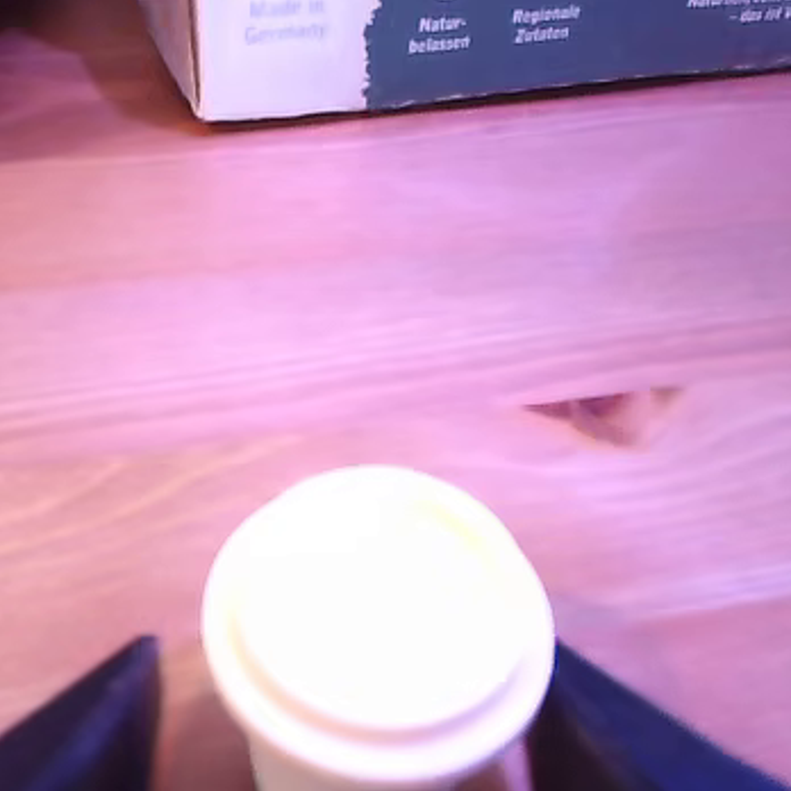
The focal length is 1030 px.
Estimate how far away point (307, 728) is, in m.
0.099
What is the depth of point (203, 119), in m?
0.250
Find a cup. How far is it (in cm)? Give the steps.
Location: (380, 621)
Opposite edges: (240, 525), (481, 766)
Apparent span = sqrt((481 - 240)**2 + (766 - 525)**2) = 341 px
Real span ~ 3.5 cm
Distance = focal length * real span / apparent span = 1030 * 3.5 / 341 = 10.6 cm
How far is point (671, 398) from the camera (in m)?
0.195
